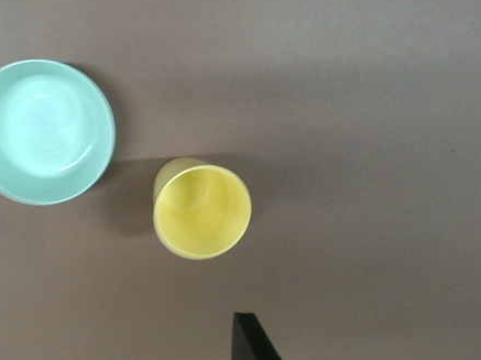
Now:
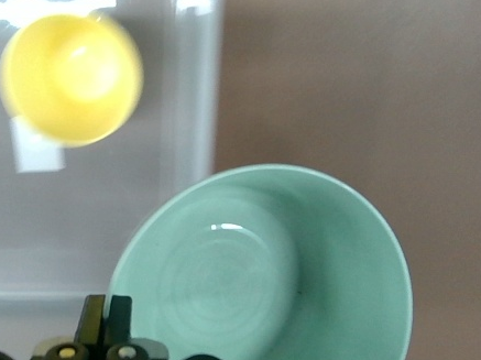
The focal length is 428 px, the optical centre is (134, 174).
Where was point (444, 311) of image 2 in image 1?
[145, 280]
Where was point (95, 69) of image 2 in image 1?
out of view
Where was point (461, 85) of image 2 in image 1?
[97, 66]
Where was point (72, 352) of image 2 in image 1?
on the gripper
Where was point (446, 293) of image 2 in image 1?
[141, 262]
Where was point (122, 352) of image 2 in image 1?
on the gripper
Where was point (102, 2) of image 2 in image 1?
out of view
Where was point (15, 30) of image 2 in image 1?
out of view
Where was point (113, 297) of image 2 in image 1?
on the gripper
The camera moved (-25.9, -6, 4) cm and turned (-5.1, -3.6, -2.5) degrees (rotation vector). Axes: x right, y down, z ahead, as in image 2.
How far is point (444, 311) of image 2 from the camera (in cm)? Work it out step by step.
Match in image 1: (145, 280)
Lens distortion: small
Corrected for the turn = (145, 280) rotated by (5.1, 3.6, 2.5) degrees = (168, 242)
Shift in x = 168 - 444 = -276 px
Pixels from centre = 168 - 134 = 34 px
Depth = (focal length × move right - pixels from centre × move ahead) / shift = (428 × (-25.9) - 34 × 4) / (-276) = (-11085.2 - 136) / (-276) = -11221.2 / (-276) = 40.7 cm
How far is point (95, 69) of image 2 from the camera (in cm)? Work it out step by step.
Match in image 1: out of view, so can't triangulate
Depth ≈ 32.2 cm
